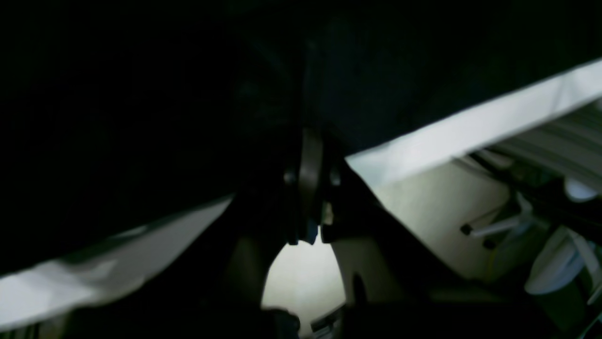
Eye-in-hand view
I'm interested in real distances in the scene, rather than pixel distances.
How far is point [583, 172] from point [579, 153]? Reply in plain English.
The estimated distance from point [579, 153] to point [583, 172] is 2.0 centimetres.
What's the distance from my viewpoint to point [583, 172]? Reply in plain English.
The photo places point [583, 172] at a depth of 26.5 centimetres.
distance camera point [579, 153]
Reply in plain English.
The depth of point [579, 153] is 26.6 centimetres.
